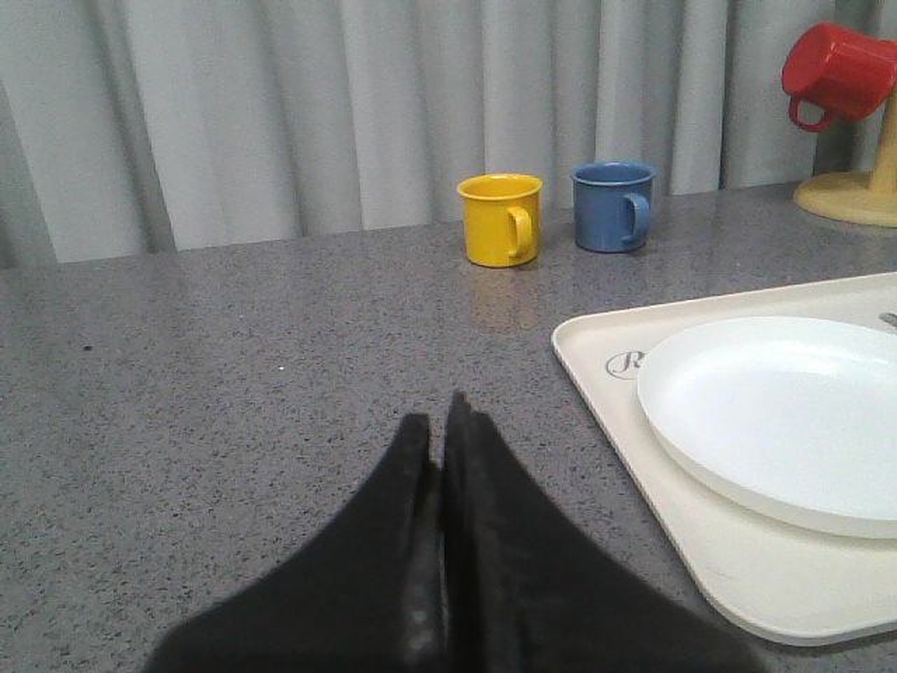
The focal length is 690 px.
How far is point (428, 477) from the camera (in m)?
0.10
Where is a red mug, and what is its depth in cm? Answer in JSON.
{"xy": [838, 69], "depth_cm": 61.2}
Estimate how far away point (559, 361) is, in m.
0.45
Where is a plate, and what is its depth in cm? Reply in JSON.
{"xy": [771, 407], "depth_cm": 39.8}
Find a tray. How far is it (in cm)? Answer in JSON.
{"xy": [795, 585], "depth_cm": 28.7}
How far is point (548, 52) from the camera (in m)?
0.71
